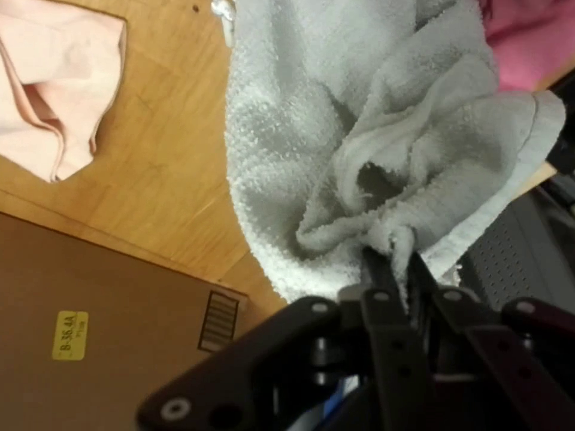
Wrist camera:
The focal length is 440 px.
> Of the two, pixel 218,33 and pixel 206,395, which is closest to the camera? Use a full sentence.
When pixel 218,33 and pixel 206,395 are compared by distance to the camera, the closer is pixel 206,395.
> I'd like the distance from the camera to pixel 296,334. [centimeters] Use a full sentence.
Measured from the camera, pixel 296,334 is 10.7 centimeters away.
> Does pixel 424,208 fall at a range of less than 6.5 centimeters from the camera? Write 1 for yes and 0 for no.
0
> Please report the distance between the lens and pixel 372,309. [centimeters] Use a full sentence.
Looking through the camera, pixel 372,309 is about 11.8 centimeters away.
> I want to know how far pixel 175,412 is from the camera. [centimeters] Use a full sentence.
The camera is separated from pixel 175,412 by 8.5 centimeters.
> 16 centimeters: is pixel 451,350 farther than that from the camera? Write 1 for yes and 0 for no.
0
